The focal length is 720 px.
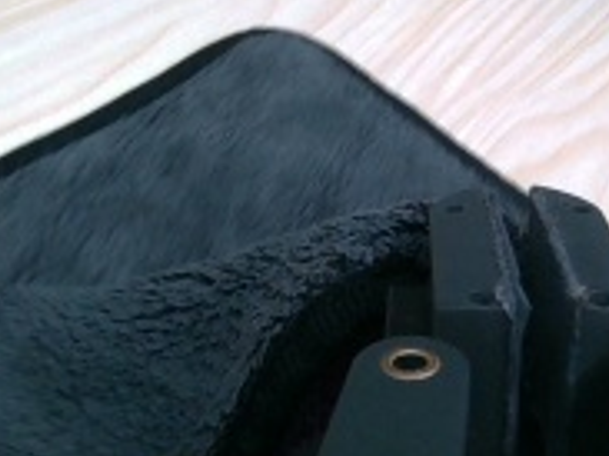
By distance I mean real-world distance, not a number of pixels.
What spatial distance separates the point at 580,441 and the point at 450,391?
22 millimetres

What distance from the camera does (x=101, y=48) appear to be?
242mm

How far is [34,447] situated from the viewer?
0.142m

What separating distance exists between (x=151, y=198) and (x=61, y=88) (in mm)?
52

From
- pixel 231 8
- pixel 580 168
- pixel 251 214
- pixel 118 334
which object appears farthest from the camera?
pixel 231 8

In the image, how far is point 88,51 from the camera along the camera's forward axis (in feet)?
0.788

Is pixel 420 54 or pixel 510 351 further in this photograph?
pixel 420 54

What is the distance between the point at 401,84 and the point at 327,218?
73 mm

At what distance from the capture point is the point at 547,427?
82 millimetres

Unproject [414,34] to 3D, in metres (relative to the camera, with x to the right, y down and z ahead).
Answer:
(0.043, -0.075, 0.276)

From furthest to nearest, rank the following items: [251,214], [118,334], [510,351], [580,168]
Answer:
[580,168] > [251,214] > [118,334] > [510,351]

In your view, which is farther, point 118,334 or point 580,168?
point 580,168

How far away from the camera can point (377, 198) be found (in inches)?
8.47

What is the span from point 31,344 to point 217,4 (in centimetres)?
15.2

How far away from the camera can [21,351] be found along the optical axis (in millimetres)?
156

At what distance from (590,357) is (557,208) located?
32mm

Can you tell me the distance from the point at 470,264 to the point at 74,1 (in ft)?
0.682

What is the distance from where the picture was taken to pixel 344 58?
25.3cm

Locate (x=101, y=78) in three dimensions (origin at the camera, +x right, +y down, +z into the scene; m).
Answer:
(-0.060, -0.046, 0.234)

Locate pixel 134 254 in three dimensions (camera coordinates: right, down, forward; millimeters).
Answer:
(-41, 6, 192)

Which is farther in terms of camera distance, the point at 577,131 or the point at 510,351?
the point at 577,131

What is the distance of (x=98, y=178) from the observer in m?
0.206

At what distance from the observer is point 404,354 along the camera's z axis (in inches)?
2.89
